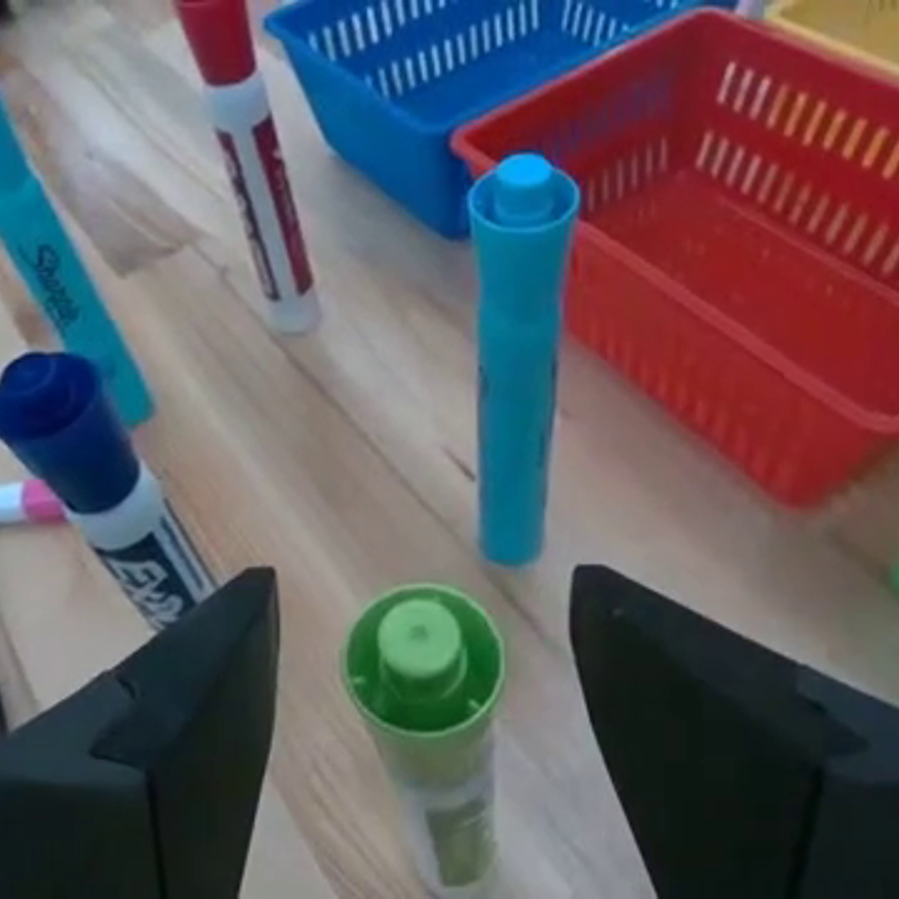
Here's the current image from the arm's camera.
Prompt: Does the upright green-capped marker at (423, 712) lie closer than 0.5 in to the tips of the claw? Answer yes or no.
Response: No.

